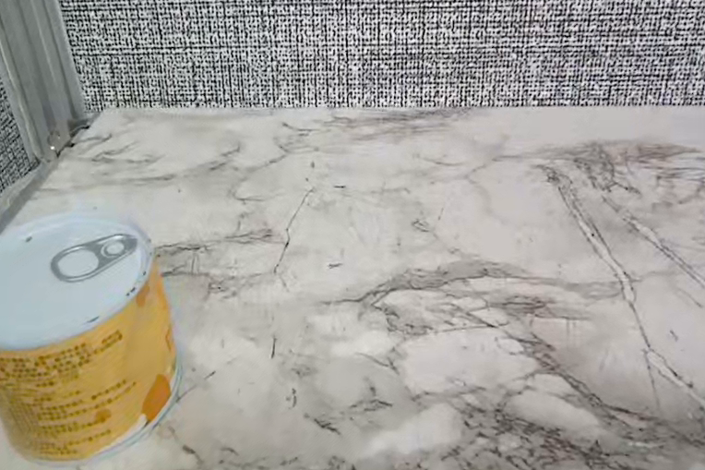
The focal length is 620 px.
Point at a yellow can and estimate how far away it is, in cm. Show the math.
Position in the image: (55, 299)
Opposite edges: (23, 224), (128, 439)
Span in pixels = √((128 - 23)² + (439 - 224)²) = 239 px
Physical span ≈ 9.2 cm
Distance = focal length × physical span / span in pixels = 620 × 9.2 / 239 = 23.9 cm
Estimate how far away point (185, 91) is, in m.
0.513
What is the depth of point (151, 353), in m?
0.242
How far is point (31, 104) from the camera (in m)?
0.492
